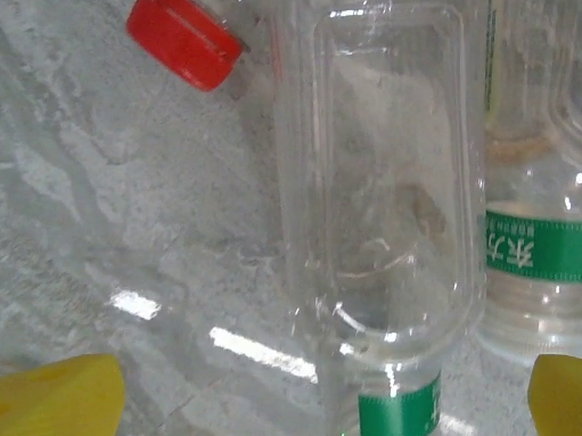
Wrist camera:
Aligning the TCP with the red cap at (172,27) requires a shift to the left.
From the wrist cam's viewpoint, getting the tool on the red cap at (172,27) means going up.
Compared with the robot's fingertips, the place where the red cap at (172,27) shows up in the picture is higher.
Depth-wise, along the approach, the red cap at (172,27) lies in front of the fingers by 2 in.
